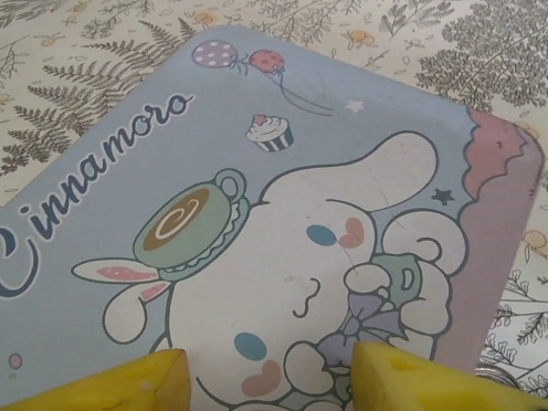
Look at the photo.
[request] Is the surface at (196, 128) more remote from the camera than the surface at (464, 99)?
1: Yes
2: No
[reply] 2
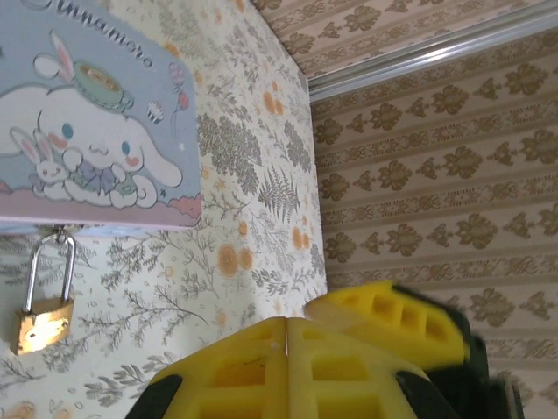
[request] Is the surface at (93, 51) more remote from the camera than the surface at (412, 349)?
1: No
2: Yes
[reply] 2
